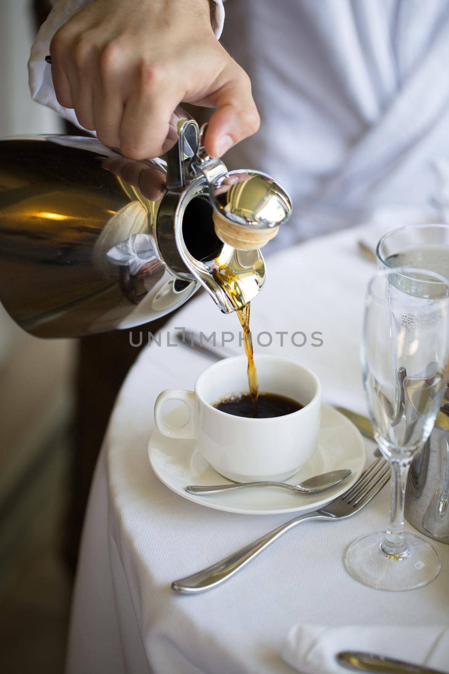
the white coffee cup at x=243, y=433 camera depth	63 cm
the teaspoon at x=299, y=488 ↔ the white coffee cup at x=243, y=433 distance	5 cm
measured depth of the wine glass stem at x=397, y=510	59 cm
the silver fork at x=256, y=547 z distance from camera	60 cm
the white saucer at x=261, y=500 depth from viewpoint	64 cm
